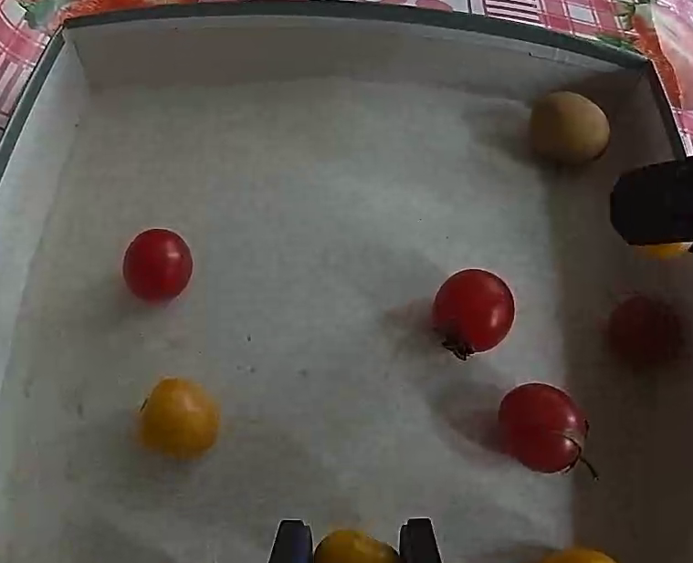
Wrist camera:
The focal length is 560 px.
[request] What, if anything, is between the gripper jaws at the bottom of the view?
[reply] A round yellow-orange fruit, likely a tomato, is between the jaws.
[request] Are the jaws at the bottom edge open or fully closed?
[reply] Partly open
[request] Give an estimate of the distance between the white tray at (59, 70) and the spot at (492, 176). Use centimetres.
[reply] roughly 15.5 cm
[request] If I'm looking through this camera, how far away is the white tray at (59, 70)? Use centimetres.
[reply] Depth: 17.3 cm.
[request] Please compute the straight-line distance between the spot at (269, 174) and the spot at (638, 276). Use centimetres.
[reply] About 12.4 cm, straight-line.
[request] Estimate how far the spot at (366, 501) lies from the spot at (239, 401) in the physical scene. Use centimetres.
[reply] It's about 4.3 cm.
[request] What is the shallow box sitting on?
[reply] It's sitting on a pink and white patterned cloth.
